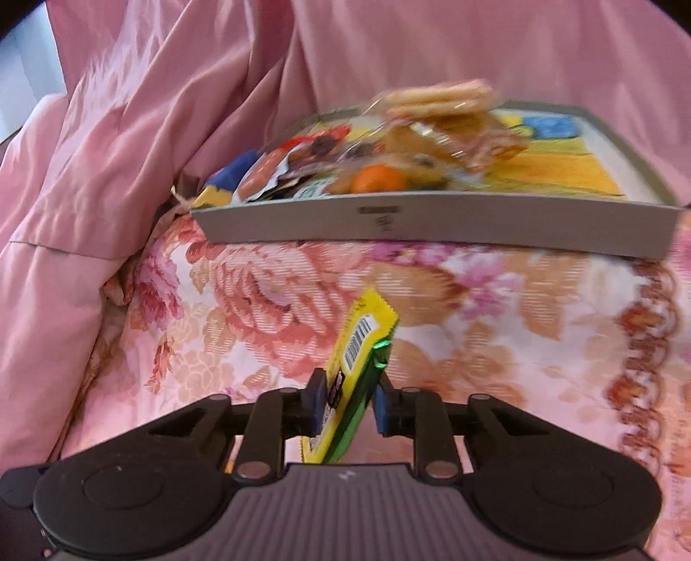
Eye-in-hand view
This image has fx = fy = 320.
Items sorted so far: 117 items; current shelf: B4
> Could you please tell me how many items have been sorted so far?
So far, 117 items have been sorted.
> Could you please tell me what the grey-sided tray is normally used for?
Holding or carrying items
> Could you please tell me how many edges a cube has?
12 edges
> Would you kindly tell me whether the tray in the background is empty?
No, it has items in it.
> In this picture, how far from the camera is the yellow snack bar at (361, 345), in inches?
roughly 4.3 in
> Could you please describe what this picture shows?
A black gripper holds a small yellow and green wrapped item above a floral cloth, with a grey-sided tray of packaged items behind it and pink fabric draped in the background.
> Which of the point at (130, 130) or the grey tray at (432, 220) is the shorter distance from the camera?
the grey tray
